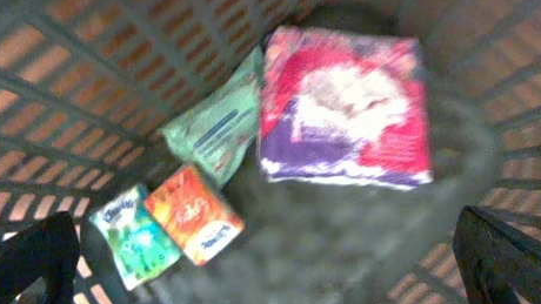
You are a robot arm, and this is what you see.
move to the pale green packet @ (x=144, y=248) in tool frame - left by 106 mm; down by 185 mm; forward by 161 mm
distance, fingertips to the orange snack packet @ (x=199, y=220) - 244 mm
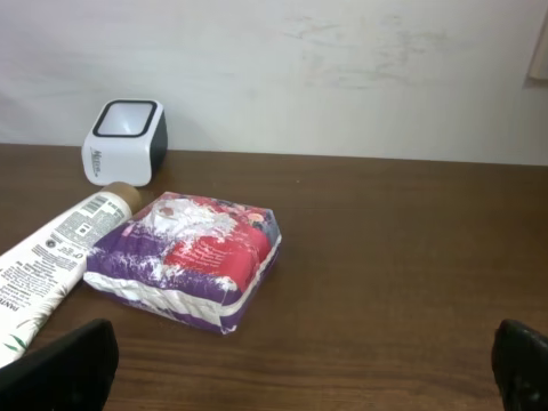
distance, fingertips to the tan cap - 368 mm
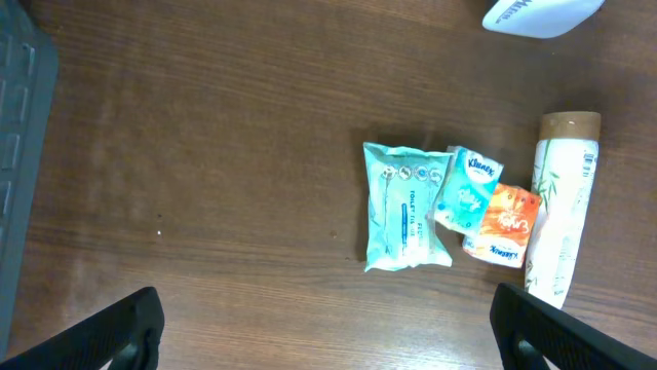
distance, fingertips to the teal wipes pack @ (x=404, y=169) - 223 mm
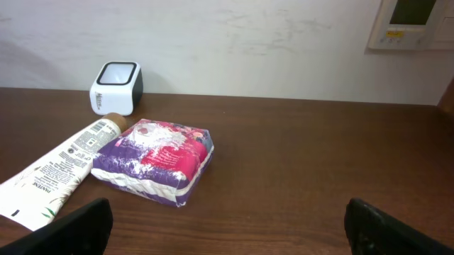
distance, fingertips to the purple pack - 207 mm
